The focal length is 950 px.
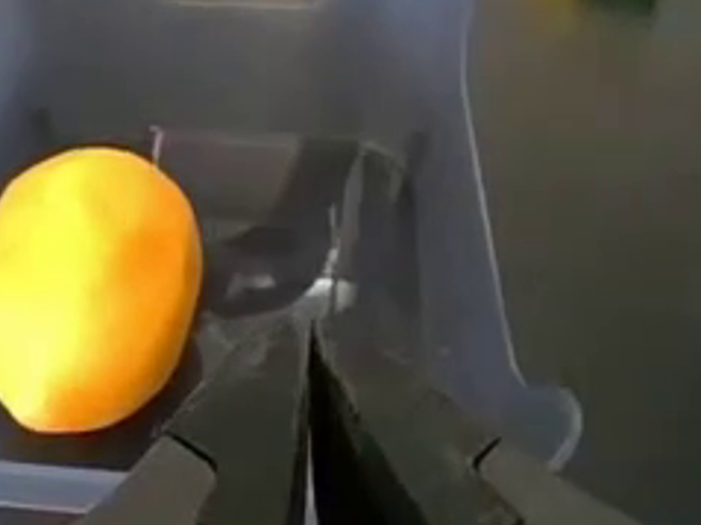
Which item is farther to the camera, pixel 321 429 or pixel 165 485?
pixel 321 429

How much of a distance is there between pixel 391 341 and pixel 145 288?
0.084 meters

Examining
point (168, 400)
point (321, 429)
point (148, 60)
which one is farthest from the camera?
point (148, 60)

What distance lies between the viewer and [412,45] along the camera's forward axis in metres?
0.304

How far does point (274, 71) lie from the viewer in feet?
1.019

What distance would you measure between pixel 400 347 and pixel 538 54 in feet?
0.547

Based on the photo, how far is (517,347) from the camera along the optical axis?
275 millimetres

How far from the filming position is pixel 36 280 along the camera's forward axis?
197 millimetres

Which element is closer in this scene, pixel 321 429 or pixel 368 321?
pixel 321 429

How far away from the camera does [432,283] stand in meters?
0.280

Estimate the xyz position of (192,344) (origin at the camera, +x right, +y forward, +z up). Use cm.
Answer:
(-4.4, 25.9, -2.2)

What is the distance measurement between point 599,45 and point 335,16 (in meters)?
0.140

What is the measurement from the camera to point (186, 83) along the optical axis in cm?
31.2

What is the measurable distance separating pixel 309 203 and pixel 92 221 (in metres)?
0.107

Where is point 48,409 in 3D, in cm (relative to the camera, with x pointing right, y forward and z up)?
(-6.4, 19.8, -3.1)

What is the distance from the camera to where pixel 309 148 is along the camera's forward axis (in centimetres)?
32.4

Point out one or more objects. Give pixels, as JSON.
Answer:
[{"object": "clear basket", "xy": [165, 48]}]

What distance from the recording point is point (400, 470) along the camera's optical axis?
7.2cm
